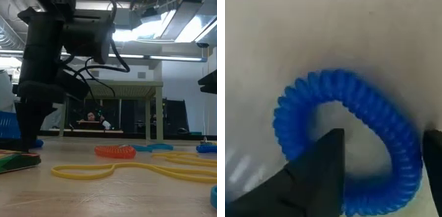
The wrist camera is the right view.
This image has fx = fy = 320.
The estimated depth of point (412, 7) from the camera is 3.0 in.
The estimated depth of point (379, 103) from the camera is 3.4 in.
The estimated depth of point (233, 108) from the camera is 4.1 in.
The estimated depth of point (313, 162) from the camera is 3.1 in.
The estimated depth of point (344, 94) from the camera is 3.4 in.
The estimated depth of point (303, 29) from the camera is 3.4 in.
